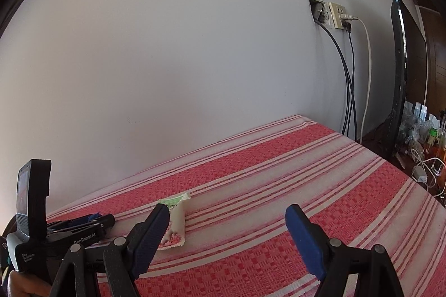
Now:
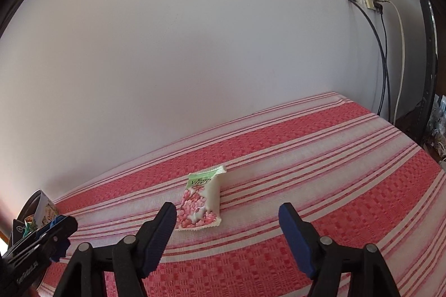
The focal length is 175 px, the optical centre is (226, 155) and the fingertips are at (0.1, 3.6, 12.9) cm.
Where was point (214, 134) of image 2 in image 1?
[182, 162]
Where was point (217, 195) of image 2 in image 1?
[182, 219]
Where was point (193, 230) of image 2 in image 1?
[162, 250]
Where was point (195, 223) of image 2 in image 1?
[164, 243]
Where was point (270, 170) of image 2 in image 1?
[231, 195]
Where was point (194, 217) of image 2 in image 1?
[163, 239]
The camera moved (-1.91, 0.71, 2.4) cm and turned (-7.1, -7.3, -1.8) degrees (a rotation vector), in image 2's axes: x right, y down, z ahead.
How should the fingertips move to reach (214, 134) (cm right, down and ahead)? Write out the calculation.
In image 1: (182, 162)
Lens distortion: small
Without the rotation = (182, 162) rotated by (7.1, 7.3, 1.8) degrees = (205, 139)
Shift in x = 205 - 214 = -9 px, too small to triangulate
Depth by eye ~ 29.5 cm
Right of the camera = (x - centre x) * depth / focal length = (214 - 226) * 29.5 / 175 = -2.0 cm
Down from the camera = (y - centre y) * depth / focal length = (134 - 155) * 29.5 / 175 = -3.5 cm
From the fingertips = (right, down, depth) - fingertips = (-2.0, -3.5, 29.5) - (0.1, 3.6, 12.9) = (-2.1, -7.1, 16.6) cm
Would closing now pinch that exact spot? no
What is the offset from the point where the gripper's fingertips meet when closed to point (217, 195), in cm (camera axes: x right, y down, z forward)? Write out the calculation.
In image 1: (182, 219)
Lens distortion: too large to triangulate
Depth by eye ~ 17.9 cm
Right of the camera = (x - centre x) * depth / focal length = (217 - 226) * 17.9 / 175 = -0.9 cm
Down from the camera = (y - centre y) * depth / focal length = (195 - 155) * 17.9 / 175 = 4.1 cm
From the fingertips = (right, down, depth) - fingertips = (-0.9, 4.1, 17.9) - (0.1, 3.6, 12.9) = (-1.0, 0.5, 5.0) cm
Would closing now pinch that exact spot? no
